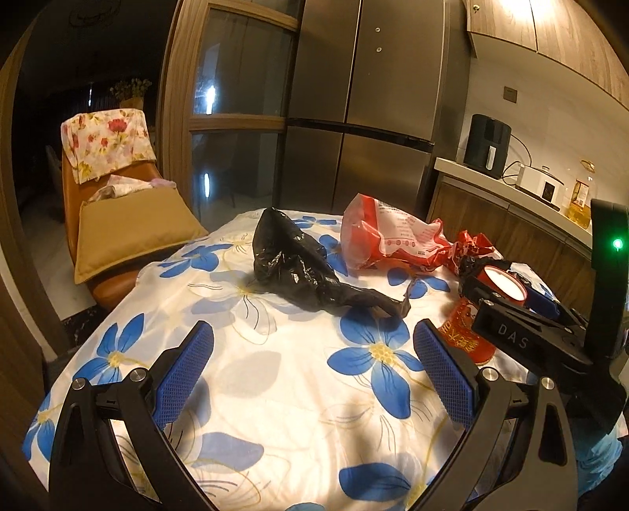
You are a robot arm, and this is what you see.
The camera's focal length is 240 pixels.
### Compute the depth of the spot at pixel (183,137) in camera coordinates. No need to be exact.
0.79 metres

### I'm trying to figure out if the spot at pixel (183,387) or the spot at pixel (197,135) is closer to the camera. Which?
the spot at pixel (183,387)

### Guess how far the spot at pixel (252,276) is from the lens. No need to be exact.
0.25 metres

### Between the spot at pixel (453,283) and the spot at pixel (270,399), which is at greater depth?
the spot at pixel (453,283)

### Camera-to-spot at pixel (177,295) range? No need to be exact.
0.21 metres

